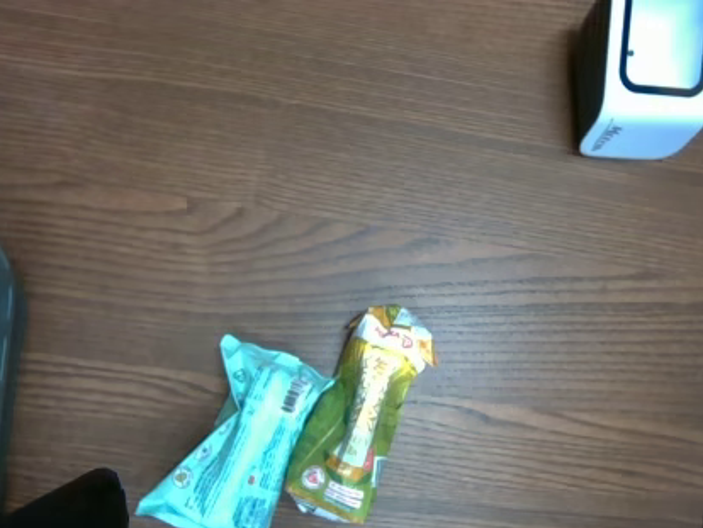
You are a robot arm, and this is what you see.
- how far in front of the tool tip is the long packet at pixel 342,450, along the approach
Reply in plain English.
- The approach depth from the fingertips to the long packet at pixel 342,450 is about 202 millimetres.
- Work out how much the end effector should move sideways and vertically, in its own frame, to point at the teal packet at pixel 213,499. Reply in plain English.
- The in-plane displacement from the gripper axis to the teal packet at pixel 213,499 amounts to 118 millimetres left and 180 millimetres down.
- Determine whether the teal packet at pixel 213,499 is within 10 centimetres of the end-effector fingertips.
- No.
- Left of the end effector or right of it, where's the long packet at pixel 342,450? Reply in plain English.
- To center on the long packet at pixel 342,450, the arm must translate left.
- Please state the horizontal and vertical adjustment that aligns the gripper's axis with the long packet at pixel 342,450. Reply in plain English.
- In the gripper frame, pointing the fingers straight at the long packet at pixel 342,450 calls for a shift of 41 millimetres left and 162 millimetres down.
